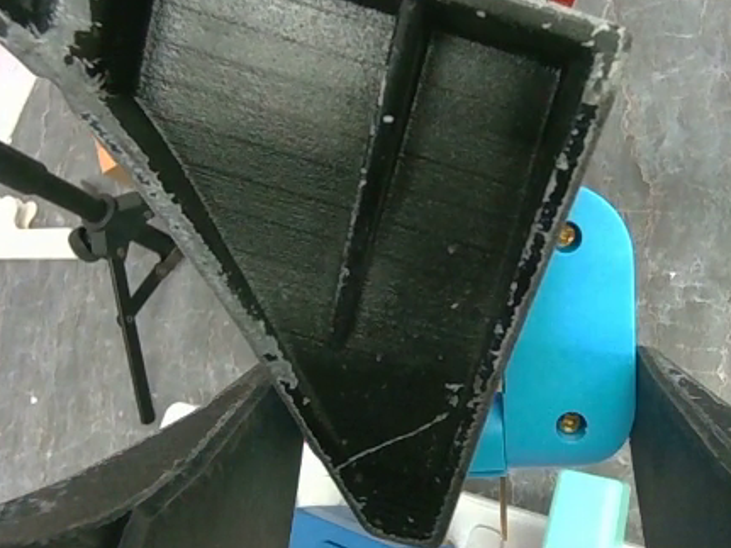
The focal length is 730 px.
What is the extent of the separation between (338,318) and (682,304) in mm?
296

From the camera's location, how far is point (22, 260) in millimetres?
561

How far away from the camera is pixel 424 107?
0.09 meters

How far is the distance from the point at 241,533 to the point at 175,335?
0.39 meters

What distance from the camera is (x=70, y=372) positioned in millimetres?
509

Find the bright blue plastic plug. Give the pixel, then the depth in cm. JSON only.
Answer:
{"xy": [575, 358], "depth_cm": 13.2}

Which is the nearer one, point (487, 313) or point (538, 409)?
point (487, 313)

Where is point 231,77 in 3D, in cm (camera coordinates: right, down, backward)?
(-1.6, -2.4, -9.2)

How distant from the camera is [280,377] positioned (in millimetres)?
105

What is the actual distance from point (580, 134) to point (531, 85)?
0.01m

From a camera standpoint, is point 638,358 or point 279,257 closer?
point 279,257

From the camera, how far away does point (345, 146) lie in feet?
0.30

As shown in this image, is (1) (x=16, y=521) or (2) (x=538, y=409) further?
(2) (x=538, y=409)

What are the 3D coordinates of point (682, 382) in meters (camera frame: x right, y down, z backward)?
(0.052, 0.018, -0.115)

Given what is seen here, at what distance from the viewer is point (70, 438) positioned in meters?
0.49

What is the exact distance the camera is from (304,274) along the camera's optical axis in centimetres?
10.0

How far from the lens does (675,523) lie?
10.4 centimetres

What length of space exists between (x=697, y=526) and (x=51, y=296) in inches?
20.20
